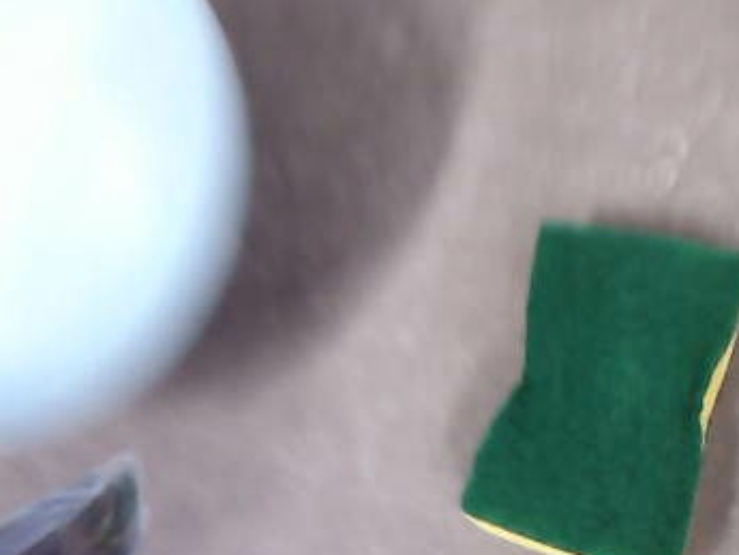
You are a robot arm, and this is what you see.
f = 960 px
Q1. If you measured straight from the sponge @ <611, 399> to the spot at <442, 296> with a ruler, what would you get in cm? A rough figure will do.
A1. approximately 9 cm

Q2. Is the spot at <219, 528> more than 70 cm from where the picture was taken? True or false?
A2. false

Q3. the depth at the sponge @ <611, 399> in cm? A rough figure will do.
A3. approximately 28 cm

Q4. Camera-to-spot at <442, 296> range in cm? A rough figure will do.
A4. approximately 35 cm

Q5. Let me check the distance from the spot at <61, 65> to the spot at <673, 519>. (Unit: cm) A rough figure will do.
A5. approximately 24 cm

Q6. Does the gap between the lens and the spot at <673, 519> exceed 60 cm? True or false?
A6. false

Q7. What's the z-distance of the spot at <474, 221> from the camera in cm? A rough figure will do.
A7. approximately 35 cm

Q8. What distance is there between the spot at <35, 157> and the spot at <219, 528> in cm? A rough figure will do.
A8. approximately 14 cm

